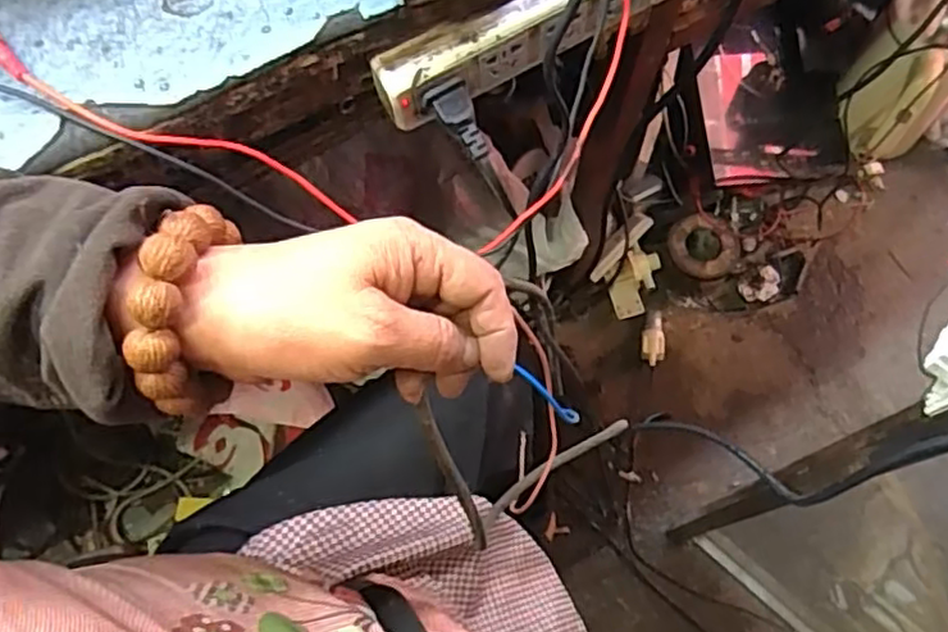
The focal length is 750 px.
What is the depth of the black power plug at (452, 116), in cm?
43.6
